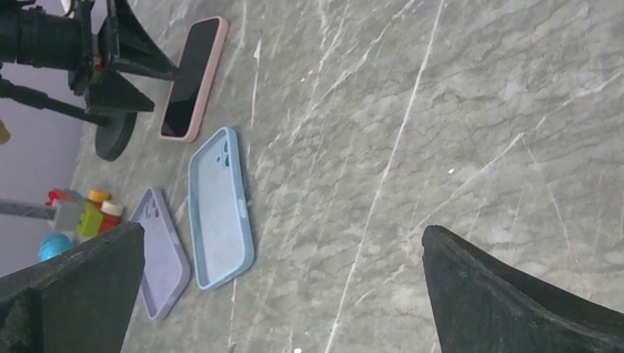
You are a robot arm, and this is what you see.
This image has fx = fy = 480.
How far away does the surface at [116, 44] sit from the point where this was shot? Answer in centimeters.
About 47.4 centimeters from the camera.

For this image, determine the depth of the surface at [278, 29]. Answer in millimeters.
That's 478 millimeters.

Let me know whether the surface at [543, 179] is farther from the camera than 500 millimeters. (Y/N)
N

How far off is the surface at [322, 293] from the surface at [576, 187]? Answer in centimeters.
I'd say 18.2 centimeters.

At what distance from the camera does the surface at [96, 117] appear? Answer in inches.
Its depth is about 27.3 inches.

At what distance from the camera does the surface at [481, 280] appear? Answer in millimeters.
The depth is 100 millimeters.

